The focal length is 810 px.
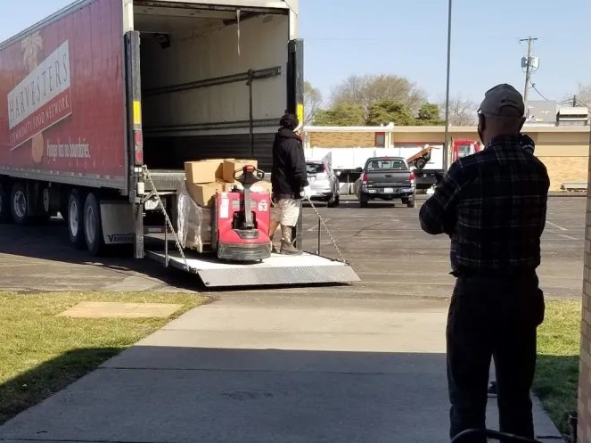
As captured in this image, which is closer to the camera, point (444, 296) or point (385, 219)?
point (444, 296)

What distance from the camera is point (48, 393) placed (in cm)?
574

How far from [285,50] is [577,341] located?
21.6 ft

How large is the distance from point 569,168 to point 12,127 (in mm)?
34363

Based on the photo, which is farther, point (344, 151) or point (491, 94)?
point (344, 151)

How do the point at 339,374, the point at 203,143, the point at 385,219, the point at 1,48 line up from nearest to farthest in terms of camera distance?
the point at 339,374
the point at 203,143
the point at 1,48
the point at 385,219

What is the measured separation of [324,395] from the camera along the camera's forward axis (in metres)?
5.71

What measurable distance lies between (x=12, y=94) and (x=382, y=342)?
12648 millimetres

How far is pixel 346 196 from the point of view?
121 ft

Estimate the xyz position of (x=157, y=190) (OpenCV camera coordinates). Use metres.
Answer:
(-2.00, -0.45, 11.70)

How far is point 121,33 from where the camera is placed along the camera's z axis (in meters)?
11.3

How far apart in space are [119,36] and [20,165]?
7.09 meters

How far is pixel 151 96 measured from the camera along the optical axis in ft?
55.3

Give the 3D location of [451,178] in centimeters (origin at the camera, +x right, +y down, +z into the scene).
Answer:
(70, -19, 362)

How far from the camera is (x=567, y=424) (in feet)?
16.3

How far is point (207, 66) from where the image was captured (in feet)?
47.8

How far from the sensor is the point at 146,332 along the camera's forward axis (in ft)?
25.4

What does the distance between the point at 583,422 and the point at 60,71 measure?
12076 mm

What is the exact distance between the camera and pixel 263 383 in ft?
19.7

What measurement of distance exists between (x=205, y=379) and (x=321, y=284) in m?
4.82

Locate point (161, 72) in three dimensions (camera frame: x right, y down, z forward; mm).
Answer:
(-2695, -3000, 16316)

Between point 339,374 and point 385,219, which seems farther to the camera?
point 385,219

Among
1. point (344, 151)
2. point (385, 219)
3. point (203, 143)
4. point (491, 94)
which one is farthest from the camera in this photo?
point (344, 151)
